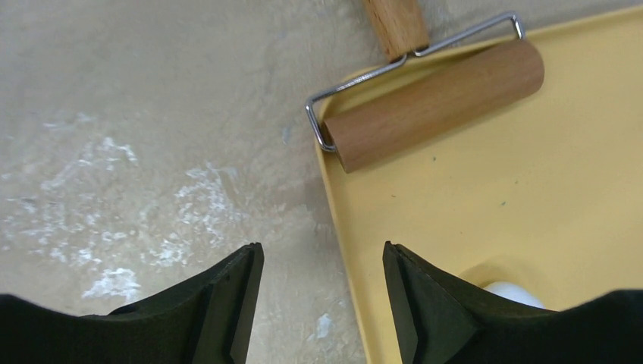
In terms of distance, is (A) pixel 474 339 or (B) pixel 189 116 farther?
(B) pixel 189 116

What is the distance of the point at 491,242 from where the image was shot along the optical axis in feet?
0.650

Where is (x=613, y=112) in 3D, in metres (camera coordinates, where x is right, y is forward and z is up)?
(0.168, 0.191, 0.043)

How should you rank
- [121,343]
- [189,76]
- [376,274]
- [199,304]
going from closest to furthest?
[121,343] < [199,304] < [189,76] < [376,274]

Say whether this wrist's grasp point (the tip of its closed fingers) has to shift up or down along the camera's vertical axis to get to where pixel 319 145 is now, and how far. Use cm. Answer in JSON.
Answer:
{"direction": "up", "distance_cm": 4.7}

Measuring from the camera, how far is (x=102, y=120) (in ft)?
0.578

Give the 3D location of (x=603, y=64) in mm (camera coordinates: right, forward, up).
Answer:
(158, 186, 70)

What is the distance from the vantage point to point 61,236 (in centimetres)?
18.4

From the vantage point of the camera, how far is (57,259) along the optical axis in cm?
18.6

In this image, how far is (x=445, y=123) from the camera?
0.166 m

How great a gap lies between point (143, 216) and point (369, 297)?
5.50 inches

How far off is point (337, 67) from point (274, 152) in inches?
2.26

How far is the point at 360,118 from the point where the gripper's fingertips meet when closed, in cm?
6.2

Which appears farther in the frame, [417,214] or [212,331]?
[417,214]

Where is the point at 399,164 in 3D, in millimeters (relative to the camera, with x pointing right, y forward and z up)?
(41, 188, 13)

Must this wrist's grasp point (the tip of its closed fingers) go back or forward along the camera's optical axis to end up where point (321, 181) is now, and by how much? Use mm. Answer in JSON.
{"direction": "forward", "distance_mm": 39}

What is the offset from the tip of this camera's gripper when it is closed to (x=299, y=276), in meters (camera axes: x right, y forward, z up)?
(-0.015, 0.047, -0.027)

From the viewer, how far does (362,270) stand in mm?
196

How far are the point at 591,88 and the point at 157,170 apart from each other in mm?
252

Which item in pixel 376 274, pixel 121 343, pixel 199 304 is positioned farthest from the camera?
pixel 376 274

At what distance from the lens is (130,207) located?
0.184 metres

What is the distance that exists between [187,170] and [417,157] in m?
0.130

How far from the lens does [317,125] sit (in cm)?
17.6

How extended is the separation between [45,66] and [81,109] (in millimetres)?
27

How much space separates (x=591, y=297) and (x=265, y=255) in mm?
207

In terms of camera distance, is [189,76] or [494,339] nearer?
[494,339]

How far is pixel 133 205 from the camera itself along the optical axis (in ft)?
0.603
